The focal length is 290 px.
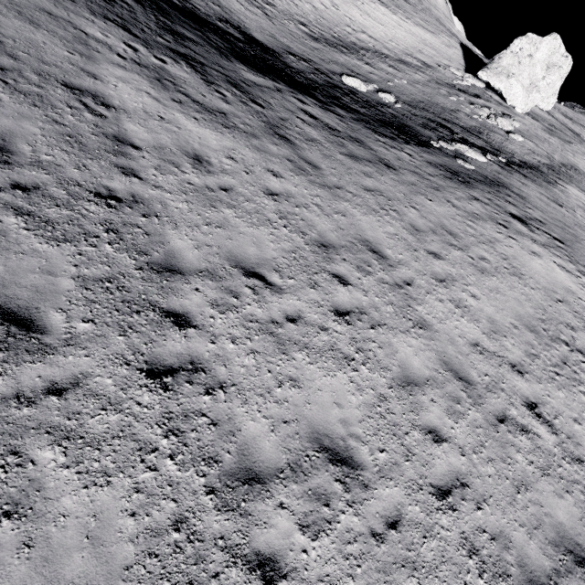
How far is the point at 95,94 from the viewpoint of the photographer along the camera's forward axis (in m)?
8.08

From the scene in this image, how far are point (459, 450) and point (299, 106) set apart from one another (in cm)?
1411

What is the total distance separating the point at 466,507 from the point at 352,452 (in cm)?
267

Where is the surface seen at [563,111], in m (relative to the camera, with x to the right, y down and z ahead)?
(57.94, -38.59, 62.53)

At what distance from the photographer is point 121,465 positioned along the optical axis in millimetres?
4117

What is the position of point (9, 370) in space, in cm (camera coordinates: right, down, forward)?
(-402, 111, 415)

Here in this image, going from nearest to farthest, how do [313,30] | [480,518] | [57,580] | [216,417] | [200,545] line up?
[57,580] < [200,545] < [216,417] < [480,518] < [313,30]

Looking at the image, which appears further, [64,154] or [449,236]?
[449,236]

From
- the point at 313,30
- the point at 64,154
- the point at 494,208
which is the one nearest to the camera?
the point at 64,154

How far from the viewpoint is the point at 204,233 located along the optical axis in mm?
6879

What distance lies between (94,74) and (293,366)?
10162mm

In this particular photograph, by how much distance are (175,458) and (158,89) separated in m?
10.7

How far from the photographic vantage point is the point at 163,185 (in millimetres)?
7223

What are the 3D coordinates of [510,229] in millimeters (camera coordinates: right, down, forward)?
(9613, -2761, 12898)

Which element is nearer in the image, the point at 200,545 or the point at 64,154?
the point at 200,545

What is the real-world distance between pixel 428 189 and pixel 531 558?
11.8 meters

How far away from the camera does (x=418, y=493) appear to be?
5.60 m

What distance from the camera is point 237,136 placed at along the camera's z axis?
31.6 ft

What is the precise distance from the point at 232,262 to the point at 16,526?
511cm

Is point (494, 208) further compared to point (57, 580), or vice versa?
point (494, 208)

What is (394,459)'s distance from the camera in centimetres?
576

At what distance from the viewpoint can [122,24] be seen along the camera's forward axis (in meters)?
11.1

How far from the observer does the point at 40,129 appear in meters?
6.57
